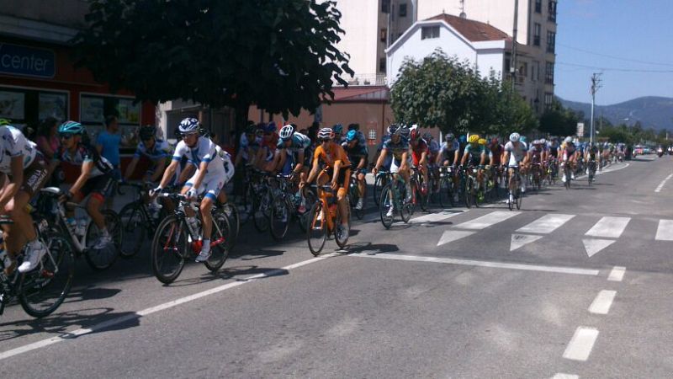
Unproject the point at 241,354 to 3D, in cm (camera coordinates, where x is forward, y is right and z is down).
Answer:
(562, -73, 128)

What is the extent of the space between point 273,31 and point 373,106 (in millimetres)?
35018

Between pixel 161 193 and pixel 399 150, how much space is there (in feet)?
22.3

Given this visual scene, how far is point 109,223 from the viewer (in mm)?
9203

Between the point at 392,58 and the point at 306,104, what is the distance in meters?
48.3

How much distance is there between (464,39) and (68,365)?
59524 millimetres

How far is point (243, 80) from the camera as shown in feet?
47.9

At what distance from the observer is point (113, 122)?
37.6ft

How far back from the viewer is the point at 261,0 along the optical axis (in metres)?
14.7

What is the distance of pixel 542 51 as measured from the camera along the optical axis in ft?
241

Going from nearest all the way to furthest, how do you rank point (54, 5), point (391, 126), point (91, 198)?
point (91, 198)
point (391, 126)
point (54, 5)

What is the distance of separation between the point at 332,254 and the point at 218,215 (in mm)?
2143

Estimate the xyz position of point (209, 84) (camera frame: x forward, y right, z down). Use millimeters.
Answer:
(14664, -2551, -2111)

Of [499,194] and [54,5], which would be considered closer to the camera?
[54,5]

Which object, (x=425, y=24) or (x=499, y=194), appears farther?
(x=425, y=24)

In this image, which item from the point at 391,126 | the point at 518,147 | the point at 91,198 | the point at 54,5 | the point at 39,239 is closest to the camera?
the point at 39,239

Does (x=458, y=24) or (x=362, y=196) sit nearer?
(x=362, y=196)

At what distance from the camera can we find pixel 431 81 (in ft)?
107

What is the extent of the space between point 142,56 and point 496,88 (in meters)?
28.1

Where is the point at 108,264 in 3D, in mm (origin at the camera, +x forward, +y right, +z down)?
(9234, -2888, 955)

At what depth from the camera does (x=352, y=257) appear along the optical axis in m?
10.4

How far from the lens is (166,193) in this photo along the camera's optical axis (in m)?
8.33

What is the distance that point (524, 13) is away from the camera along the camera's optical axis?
230ft
